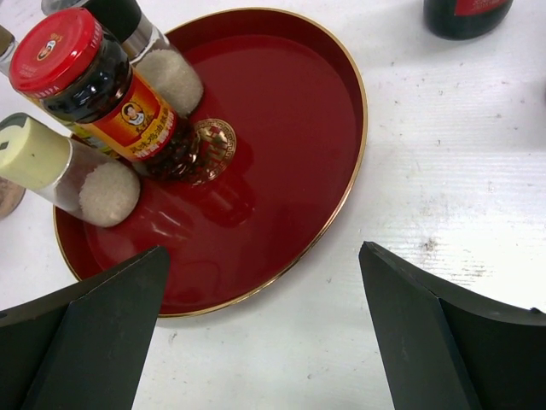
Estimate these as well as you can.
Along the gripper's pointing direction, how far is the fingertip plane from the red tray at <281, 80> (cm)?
21.0 centimetres

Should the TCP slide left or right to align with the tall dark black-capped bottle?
Right

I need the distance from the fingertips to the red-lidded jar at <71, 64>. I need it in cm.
15.7 centimetres

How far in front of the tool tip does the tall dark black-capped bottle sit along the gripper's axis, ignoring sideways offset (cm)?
19.4 centimetres

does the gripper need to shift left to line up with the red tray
No

